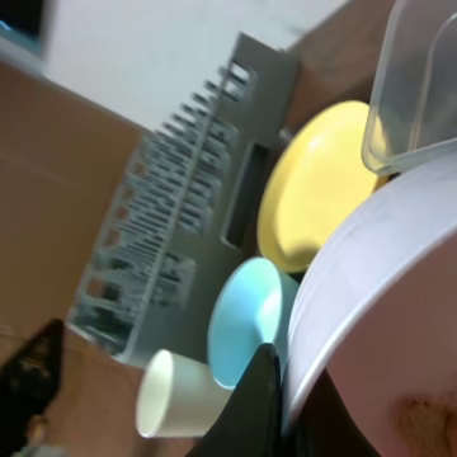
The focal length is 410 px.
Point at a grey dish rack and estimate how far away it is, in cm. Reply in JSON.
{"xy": [166, 249], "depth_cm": 48.2}
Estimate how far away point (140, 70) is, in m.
0.867
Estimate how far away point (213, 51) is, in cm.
74.3
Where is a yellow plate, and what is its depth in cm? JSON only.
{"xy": [323, 182], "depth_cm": 43.0}
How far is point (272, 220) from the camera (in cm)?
47.2
